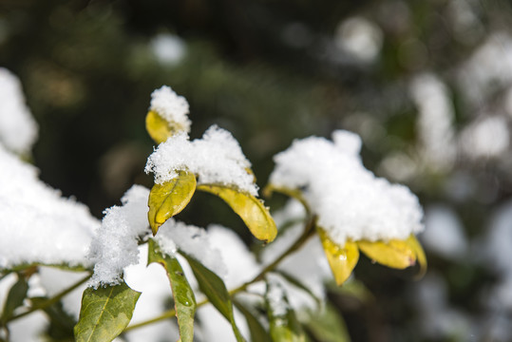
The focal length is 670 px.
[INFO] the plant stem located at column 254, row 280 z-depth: 0.289 meters
